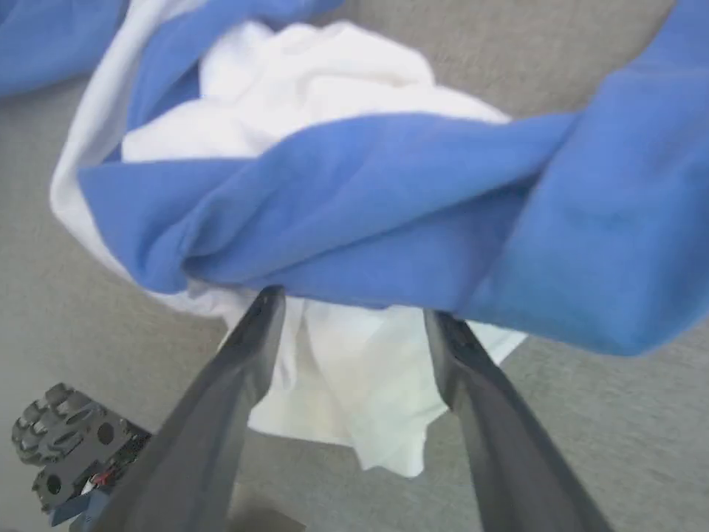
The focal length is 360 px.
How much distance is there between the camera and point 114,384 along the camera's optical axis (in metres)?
0.19

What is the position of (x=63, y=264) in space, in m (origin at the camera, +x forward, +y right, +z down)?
(0.193, -0.161, -0.001)

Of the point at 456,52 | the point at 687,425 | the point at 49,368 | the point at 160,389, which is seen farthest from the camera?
the point at 49,368

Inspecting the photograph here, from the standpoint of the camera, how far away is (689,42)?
0.12m

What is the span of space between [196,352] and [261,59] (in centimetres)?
13.1

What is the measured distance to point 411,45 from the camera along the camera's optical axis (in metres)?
0.15

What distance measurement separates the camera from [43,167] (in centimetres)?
19.7

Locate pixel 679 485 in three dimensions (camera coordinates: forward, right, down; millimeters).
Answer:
(114, 102, 69)

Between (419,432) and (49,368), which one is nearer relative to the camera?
(419,432)

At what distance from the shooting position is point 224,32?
129 mm

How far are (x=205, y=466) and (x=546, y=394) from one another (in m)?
0.11

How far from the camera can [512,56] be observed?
0.14 m

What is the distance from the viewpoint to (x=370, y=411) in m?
0.14

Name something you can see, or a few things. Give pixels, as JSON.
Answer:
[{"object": "twisted blue band", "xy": [383, 213]}]

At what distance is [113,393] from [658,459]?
0.778 feet

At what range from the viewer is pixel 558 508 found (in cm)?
5.5

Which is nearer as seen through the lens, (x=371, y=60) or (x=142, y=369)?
(x=371, y=60)

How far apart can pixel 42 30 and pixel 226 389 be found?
24.7cm
